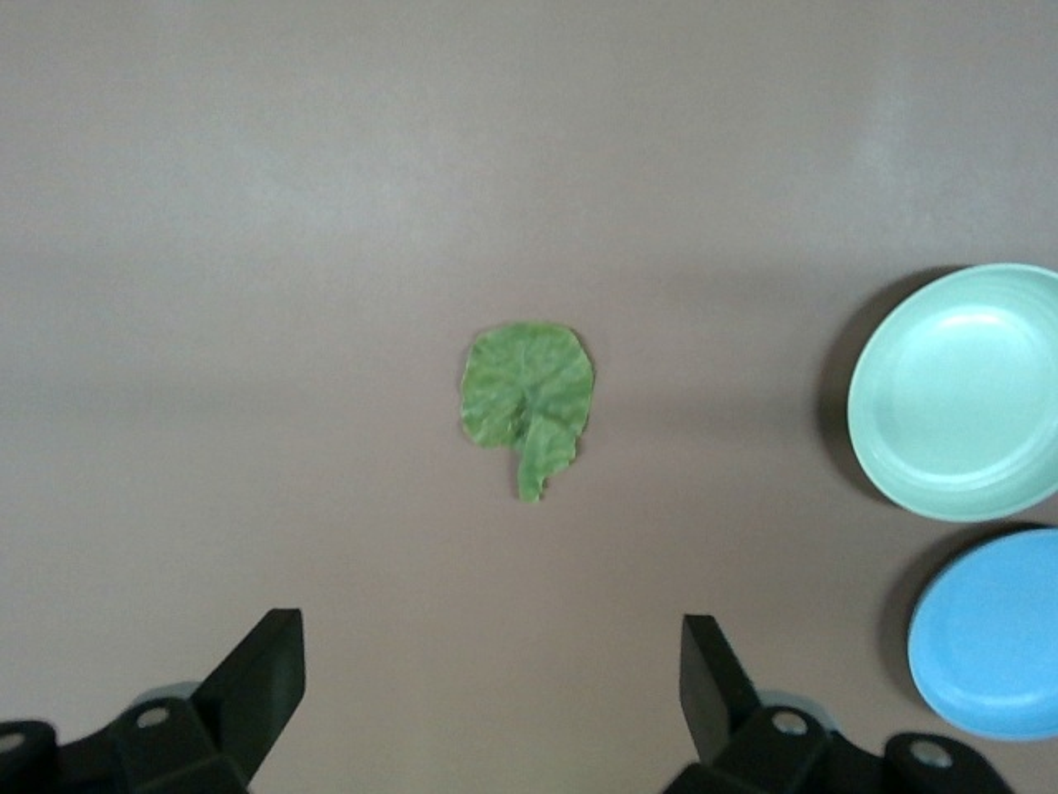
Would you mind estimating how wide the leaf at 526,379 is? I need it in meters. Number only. 0.102
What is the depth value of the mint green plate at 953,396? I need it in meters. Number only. 0.495
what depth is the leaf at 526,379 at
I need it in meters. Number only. 0.511
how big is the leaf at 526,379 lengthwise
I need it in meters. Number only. 0.146
